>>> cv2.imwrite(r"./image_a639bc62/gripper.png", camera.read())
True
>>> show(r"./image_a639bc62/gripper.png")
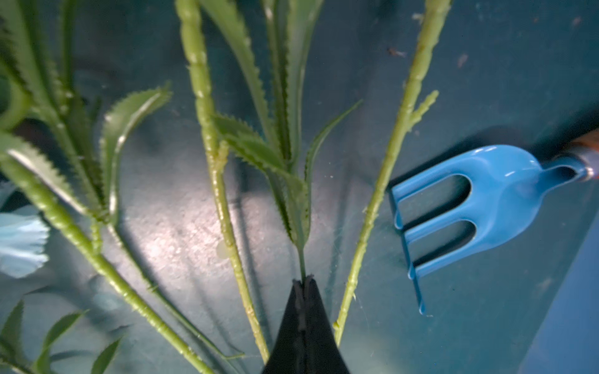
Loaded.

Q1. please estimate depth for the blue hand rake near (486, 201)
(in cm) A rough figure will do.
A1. about 12 cm

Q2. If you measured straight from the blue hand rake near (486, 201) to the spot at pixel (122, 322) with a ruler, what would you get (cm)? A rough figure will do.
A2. about 22 cm

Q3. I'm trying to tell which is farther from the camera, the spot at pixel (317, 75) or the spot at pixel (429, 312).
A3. the spot at pixel (429, 312)

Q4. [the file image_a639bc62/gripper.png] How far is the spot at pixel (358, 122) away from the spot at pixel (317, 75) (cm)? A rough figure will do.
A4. about 3 cm

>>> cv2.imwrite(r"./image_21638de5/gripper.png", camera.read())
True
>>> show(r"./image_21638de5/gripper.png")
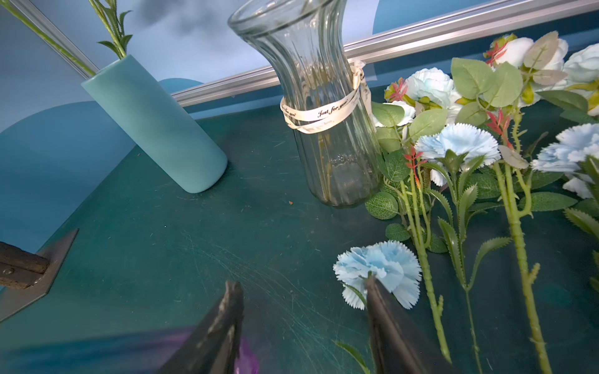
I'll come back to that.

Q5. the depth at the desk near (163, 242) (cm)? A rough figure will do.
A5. about 36 cm

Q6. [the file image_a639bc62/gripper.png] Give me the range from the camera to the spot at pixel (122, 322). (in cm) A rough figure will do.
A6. about 12 cm

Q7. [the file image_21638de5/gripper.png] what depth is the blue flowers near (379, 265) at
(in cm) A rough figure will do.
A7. about 18 cm

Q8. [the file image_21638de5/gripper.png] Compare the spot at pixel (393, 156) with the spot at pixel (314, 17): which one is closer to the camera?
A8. the spot at pixel (314, 17)

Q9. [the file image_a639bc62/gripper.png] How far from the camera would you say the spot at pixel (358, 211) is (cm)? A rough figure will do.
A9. about 12 cm

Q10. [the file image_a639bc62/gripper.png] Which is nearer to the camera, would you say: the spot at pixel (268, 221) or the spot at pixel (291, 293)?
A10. the spot at pixel (291, 293)

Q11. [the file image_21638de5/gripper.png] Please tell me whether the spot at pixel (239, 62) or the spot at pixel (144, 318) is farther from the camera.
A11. the spot at pixel (239, 62)

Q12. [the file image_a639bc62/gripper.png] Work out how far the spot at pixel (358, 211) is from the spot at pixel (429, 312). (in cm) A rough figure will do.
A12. about 12 cm

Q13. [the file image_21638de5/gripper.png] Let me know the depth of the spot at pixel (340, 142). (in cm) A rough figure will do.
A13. about 21 cm

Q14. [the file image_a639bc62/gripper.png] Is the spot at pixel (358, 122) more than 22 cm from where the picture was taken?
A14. nope

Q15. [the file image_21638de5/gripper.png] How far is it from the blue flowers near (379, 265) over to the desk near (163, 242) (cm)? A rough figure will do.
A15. about 36 cm

